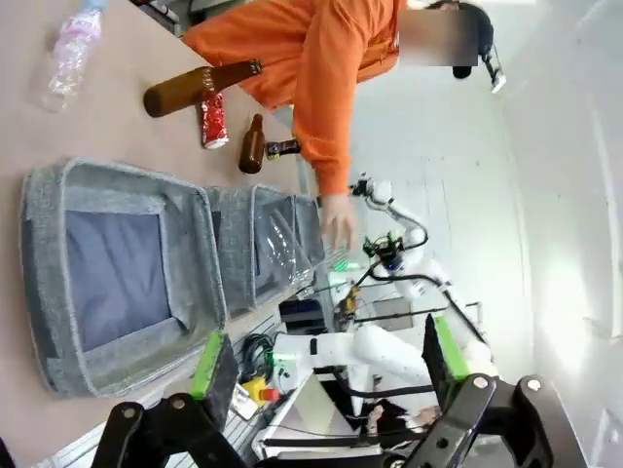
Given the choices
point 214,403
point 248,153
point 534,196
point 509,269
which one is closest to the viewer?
point 214,403

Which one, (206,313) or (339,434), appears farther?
(339,434)

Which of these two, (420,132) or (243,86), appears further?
(420,132)

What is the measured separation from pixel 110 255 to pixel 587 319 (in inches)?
125.26

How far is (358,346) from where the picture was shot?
104.8 centimetres

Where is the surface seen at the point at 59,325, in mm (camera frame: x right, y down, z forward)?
(-218, 74, 245)

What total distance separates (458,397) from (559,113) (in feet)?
10.61

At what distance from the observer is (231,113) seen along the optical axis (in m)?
0.81

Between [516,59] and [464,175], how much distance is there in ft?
4.48

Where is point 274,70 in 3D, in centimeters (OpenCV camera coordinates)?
(-10.2, -46.8, 90.3)

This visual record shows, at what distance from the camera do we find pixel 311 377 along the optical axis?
1.38m

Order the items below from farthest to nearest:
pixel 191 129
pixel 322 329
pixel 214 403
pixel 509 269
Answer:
1. pixel 509 269
2. pixel 322 329
3. pixel 191 129
4. pixel 214 403

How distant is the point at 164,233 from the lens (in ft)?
1.64

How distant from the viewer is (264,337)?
41.86 inches

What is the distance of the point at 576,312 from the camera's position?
7.865ft

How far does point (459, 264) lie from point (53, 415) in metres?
3.80

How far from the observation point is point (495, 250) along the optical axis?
343.6 cm

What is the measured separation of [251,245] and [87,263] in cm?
27.4

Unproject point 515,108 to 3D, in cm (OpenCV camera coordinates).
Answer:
(210.0, -134.6, 305.8)

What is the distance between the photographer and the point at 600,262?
203.2 cm

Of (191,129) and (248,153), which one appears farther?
(248,153)

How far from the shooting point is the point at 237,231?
570 millimetres

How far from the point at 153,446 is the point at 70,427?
30.6cm
